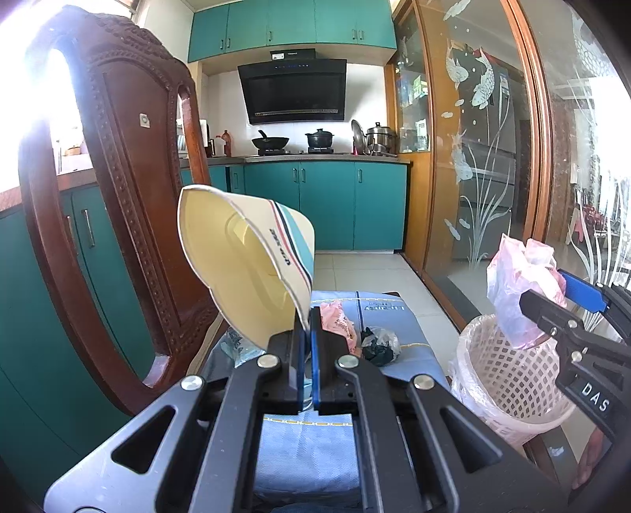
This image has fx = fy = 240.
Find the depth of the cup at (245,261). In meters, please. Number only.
0.12
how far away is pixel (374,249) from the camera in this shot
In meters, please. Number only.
1.98
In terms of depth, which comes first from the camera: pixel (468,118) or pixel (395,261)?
pixel (468,118)
